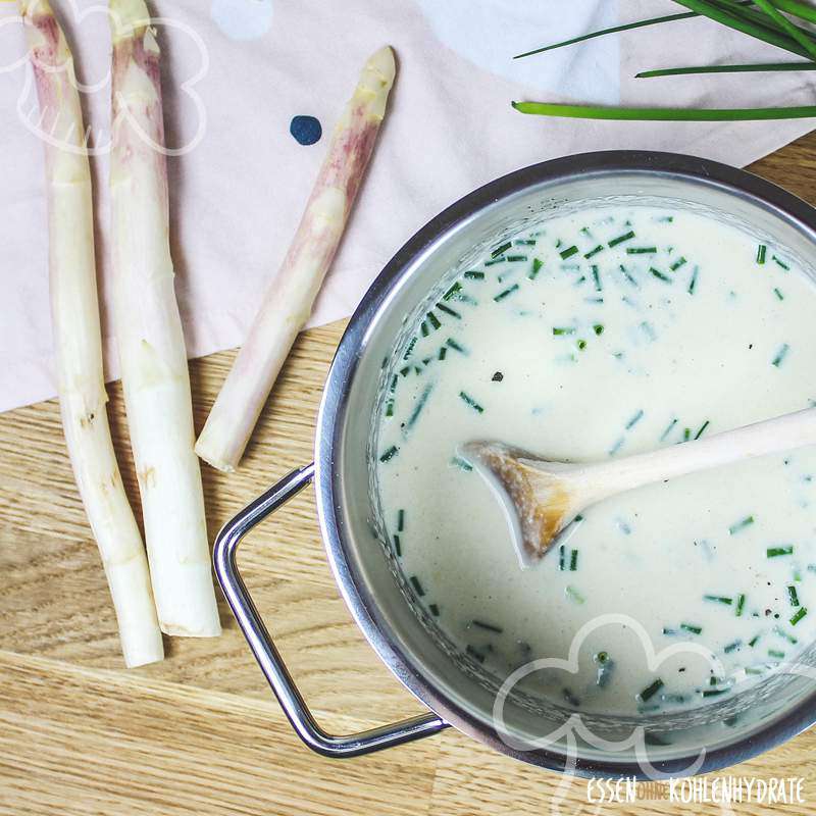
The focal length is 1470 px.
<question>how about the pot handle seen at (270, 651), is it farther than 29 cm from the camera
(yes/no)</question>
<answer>Yes.</answer>
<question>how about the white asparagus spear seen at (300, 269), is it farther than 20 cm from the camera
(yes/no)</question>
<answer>Yes.</answer>
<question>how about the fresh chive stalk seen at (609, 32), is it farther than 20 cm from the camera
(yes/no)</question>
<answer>Yes.</answer>
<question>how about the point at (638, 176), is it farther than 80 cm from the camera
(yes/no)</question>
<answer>No.</answer>
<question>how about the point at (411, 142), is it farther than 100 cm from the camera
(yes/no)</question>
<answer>No.</answer>
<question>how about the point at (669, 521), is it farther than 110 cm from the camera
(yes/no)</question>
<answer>No.</answer>
